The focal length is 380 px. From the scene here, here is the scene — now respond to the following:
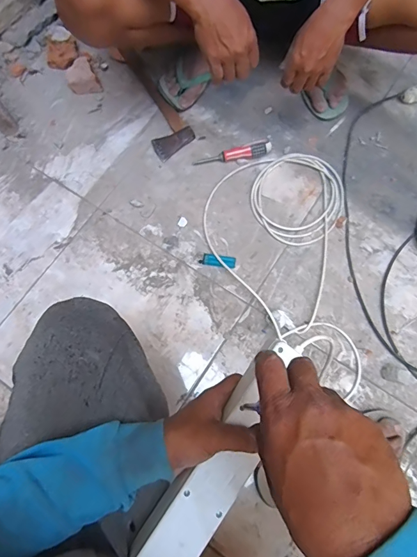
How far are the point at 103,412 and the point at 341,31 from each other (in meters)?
0.71

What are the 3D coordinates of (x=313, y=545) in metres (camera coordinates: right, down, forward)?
(0.054, 0.138, 0.197)

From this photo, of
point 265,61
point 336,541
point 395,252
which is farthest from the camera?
point 265,61

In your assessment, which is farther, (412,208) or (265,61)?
(265,61)

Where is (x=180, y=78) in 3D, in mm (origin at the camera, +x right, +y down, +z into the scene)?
(-67, -473, 904)

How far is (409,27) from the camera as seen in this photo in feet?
2.18

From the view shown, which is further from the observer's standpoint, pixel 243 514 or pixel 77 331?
pixel 243 514

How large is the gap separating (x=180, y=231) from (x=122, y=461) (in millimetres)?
545

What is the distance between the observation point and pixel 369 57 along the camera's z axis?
0.96 meters

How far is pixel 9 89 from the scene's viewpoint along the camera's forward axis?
94.7 centimetres

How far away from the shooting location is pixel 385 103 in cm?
92.4

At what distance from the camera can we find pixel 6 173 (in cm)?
87.8

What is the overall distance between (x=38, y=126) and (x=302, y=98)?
633mm

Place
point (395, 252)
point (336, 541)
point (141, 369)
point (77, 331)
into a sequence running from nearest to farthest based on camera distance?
point (336, 541), point (77, 331), point (141, 369), point (395, 252)

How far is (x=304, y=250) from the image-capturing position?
2.669 feet

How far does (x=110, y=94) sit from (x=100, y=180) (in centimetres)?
23.9

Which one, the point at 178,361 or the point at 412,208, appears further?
the point at 412,208

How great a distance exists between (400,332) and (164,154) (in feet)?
2.08

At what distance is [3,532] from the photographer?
1.096ft

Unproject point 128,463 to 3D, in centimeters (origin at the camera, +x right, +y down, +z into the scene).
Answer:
(-7.5, 17.4, 36.1)

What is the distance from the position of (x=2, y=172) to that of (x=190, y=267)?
49.5 cm

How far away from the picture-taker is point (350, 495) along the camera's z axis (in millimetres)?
200

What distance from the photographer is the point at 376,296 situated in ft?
2.56
